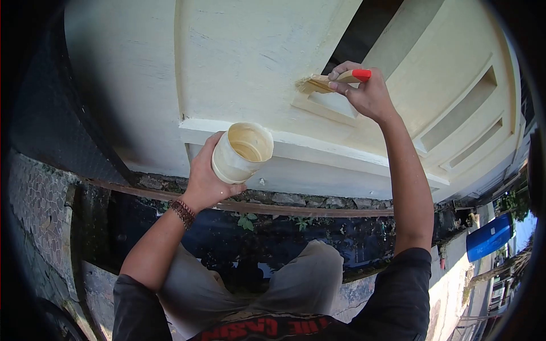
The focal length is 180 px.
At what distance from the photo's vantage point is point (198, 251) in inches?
32.43

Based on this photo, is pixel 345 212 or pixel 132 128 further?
pixel 345 212

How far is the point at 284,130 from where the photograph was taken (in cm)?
49.2

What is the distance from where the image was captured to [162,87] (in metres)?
0.302

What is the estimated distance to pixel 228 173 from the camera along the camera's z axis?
27.1cm

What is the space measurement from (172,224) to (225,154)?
0.471 ft

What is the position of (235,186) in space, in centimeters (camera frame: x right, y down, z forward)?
(-6.9, 2.5, 30.5)

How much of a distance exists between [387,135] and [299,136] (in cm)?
29.2

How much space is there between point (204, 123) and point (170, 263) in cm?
35.2

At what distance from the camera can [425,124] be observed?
15.78 inches

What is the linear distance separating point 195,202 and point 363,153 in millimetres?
534

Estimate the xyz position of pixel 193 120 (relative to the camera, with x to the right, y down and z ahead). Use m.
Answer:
(-0.221, -0.144, 0.426)

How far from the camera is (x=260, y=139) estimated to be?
0.315m

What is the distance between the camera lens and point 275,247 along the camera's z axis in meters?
0.968

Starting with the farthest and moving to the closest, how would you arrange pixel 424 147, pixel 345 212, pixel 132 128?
pixel 345 212, pixel 424 147, pixel 132 128

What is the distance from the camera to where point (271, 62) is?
301mm

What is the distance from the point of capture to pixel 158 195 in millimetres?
564

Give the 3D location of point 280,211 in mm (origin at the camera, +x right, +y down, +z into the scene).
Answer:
(24, 157, 700)

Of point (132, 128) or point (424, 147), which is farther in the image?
point (424, 147)

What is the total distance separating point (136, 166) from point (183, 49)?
0.624 m

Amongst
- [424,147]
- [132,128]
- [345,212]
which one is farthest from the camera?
[345,212]

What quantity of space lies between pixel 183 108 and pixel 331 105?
0.381m
